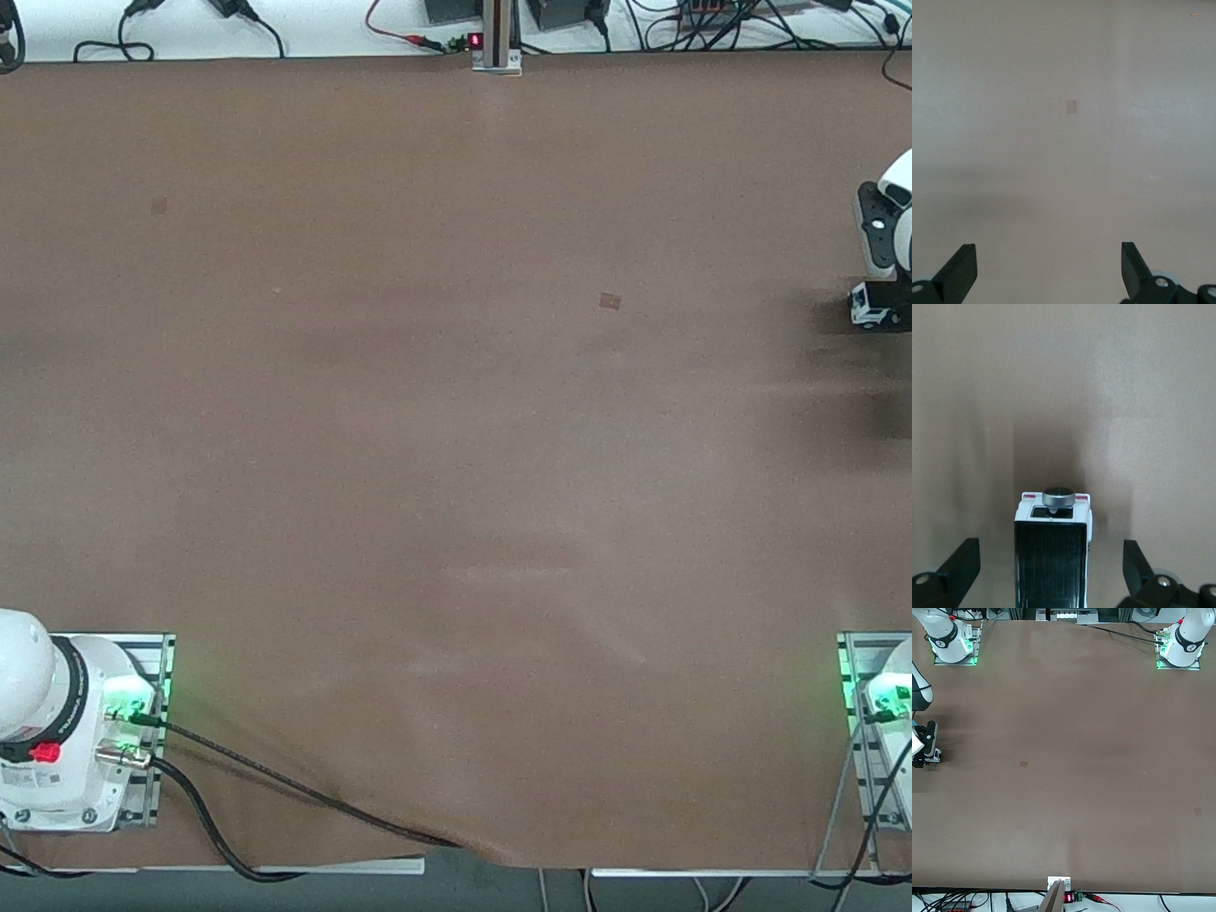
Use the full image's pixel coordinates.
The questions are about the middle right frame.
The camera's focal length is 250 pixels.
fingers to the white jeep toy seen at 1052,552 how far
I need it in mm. 20
